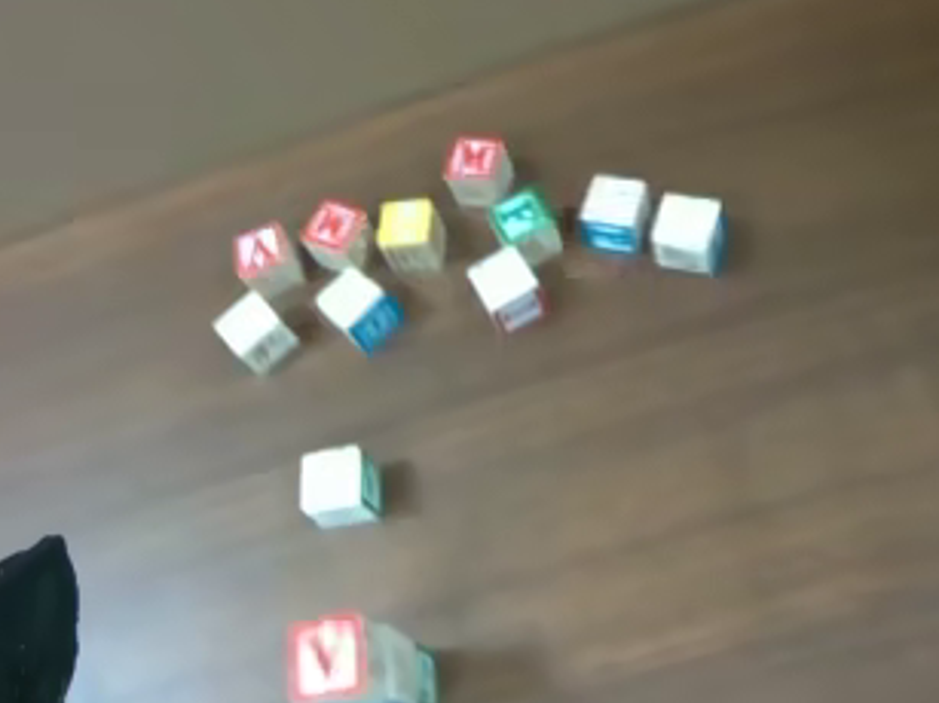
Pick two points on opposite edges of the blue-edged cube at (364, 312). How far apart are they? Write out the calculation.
Real size ≈ 4.4 cm
Edges: (333, 281), (389, 337)
Size in the image = √((389 - 333)² + (337 - 281)²) = 79 px
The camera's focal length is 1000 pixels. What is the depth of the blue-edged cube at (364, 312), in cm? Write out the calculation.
Distance from the camera = focal length × real size / size in the image = 1000 × 4.4 / 79 = 55.7 cm
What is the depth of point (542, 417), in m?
0.518
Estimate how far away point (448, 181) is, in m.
0.591
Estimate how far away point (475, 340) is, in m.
0.554
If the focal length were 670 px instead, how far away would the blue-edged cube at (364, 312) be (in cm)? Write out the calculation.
Distance from the camera = focal length × real size / size in the image = 670 × 4.4 / 79 = 37.3 cm
